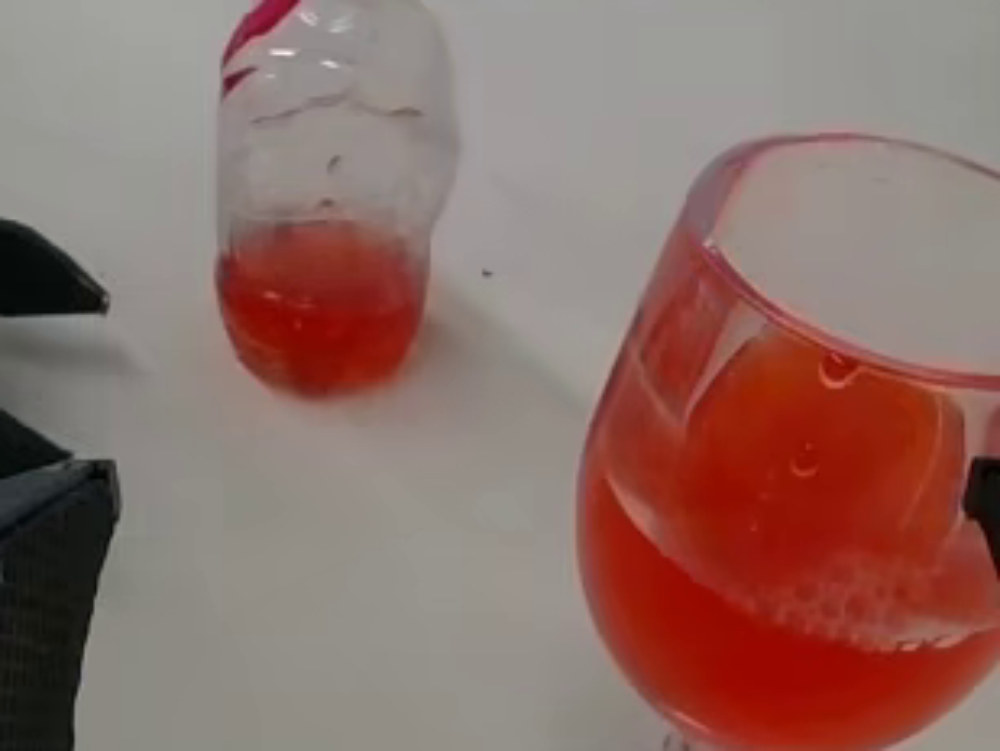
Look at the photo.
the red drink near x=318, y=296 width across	5.7 centimeters.
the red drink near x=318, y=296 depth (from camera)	34.7 centimeters.
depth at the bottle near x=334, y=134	31.5 centimeters.
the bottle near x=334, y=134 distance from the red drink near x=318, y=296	5.0 centimeters.
